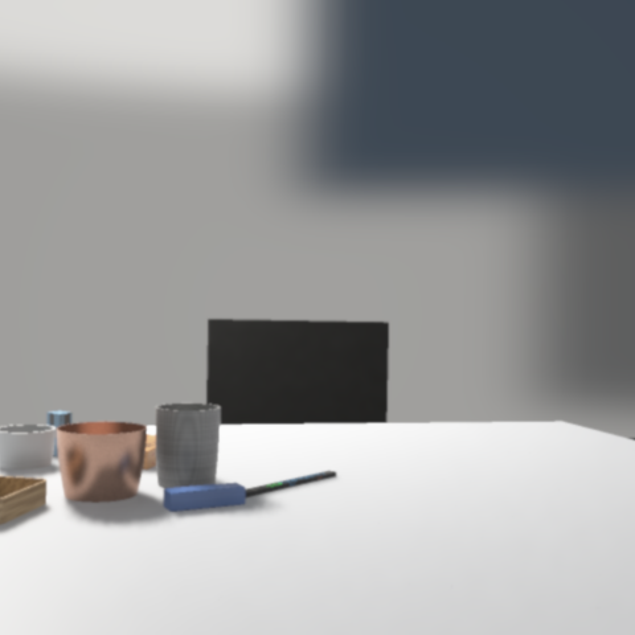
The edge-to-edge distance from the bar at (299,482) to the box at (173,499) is 0.7 cm.
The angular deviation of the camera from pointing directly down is 90 deg.
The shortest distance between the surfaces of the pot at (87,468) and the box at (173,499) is 5.5 cm.
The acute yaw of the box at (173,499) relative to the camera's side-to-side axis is 29 deg.
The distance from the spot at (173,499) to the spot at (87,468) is 11.1 cm.
